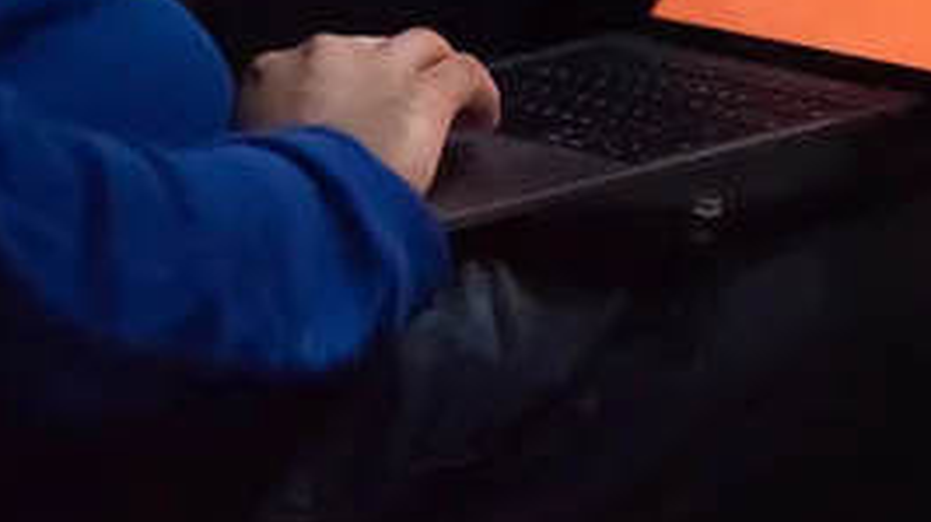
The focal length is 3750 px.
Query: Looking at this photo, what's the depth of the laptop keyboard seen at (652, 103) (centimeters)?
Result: 158.3 centimeters.
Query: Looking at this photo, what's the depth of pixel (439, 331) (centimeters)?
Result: 139.9 centimeters.
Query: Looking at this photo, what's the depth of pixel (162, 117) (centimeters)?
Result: 143.0 centimeters.
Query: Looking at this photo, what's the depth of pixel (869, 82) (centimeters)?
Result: 159.1 centimeters.
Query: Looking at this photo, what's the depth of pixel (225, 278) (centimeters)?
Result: 131.1 centimeters.
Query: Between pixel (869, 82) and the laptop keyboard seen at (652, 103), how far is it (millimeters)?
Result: 93 millimeters.
